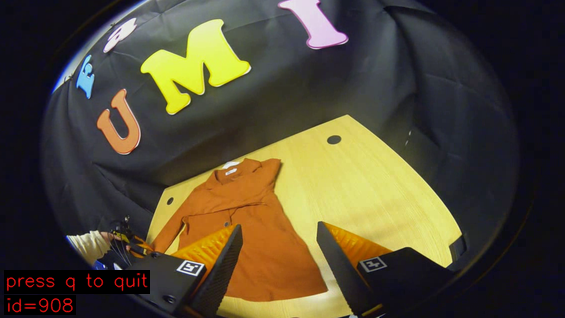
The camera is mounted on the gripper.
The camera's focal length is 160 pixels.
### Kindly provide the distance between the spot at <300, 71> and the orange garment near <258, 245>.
631 mm.

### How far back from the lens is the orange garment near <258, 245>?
349 mm.

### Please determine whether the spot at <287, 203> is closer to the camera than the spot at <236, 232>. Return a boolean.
False

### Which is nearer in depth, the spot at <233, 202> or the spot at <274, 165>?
The spot at <233, 202>.

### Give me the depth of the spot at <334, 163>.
503 mm.

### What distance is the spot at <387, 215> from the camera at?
294 mm.

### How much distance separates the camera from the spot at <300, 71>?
497 mm.

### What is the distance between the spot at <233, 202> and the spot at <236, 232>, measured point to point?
405 mm.

